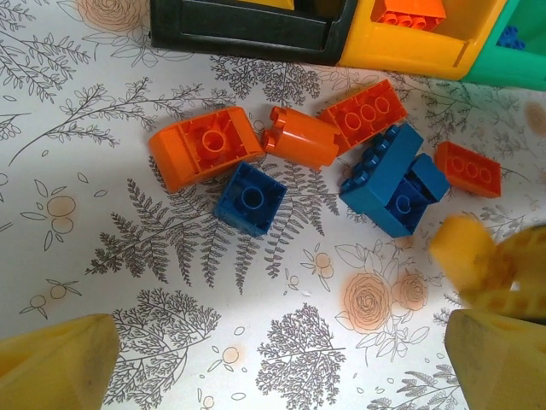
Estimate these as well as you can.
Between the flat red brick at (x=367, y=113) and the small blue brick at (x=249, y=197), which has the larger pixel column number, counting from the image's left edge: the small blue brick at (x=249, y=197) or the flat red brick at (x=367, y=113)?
the flat red brick
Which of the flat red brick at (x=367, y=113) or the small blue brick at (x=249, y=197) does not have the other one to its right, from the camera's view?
the flat red brick
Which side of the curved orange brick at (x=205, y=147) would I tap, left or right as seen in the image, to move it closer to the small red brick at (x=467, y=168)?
left
